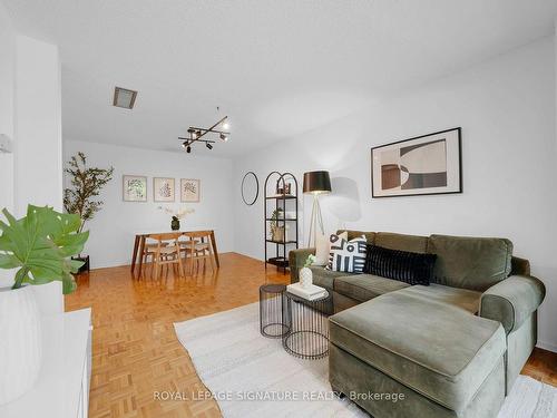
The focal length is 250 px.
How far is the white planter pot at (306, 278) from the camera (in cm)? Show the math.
Opposite edges: (306, 267), (306, 287)
Real size ~ 17.8 cm
Apparent size = 287 - 267 = 20 px
Depth = focal length * real size / apparent size = 250 * 17.8 / 20 = 222.5 cm
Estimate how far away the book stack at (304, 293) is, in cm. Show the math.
Opposite edges: (287, 286), (327, 296)
Real size ~ 35.1 cm
Apparent size = sqrt((327 - 287)**2 + (296 - 286)**2) = 41 px
Depth = focal length * real size / apparent size = 250 * 35.1 / 41 = 214.0 cm
